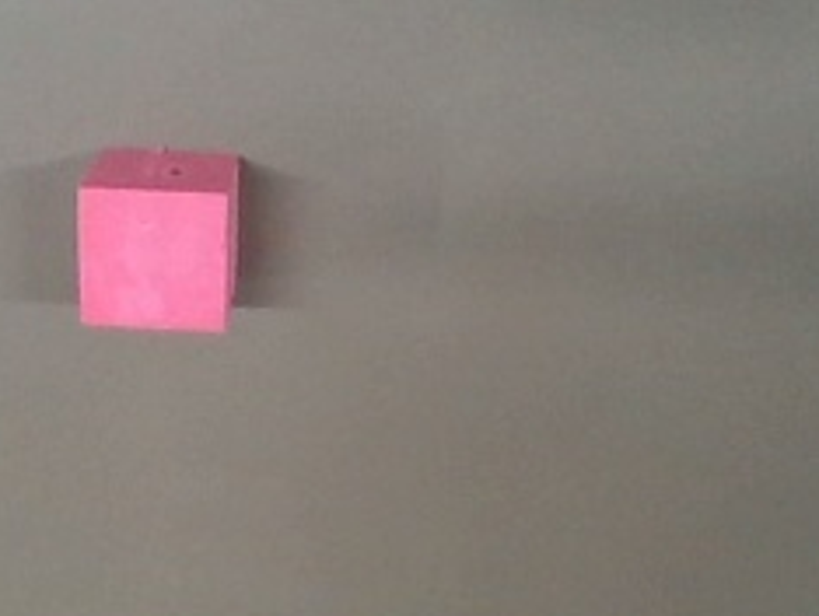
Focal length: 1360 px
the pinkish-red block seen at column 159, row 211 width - 6.3 centimetres
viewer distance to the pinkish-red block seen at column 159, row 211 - 53.7 centimetres
